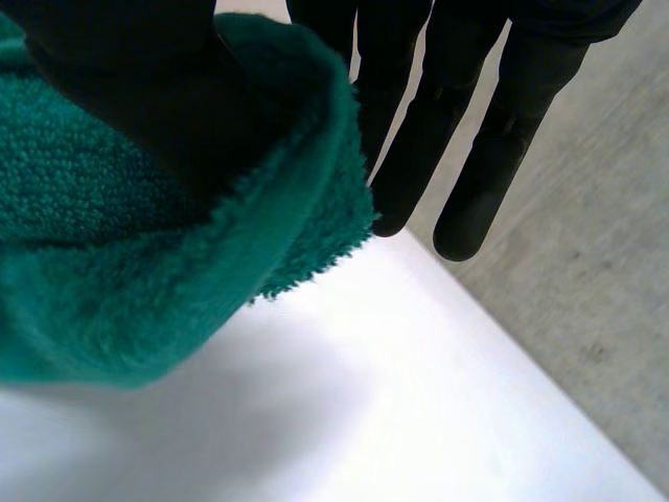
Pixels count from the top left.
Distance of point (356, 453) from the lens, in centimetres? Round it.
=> 23
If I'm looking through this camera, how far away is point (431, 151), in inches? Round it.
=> 6
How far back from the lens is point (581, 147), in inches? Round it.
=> 23
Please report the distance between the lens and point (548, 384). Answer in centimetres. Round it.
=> 56
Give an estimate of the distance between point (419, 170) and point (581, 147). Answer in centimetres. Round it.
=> 56
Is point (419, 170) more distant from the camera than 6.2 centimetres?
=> yes
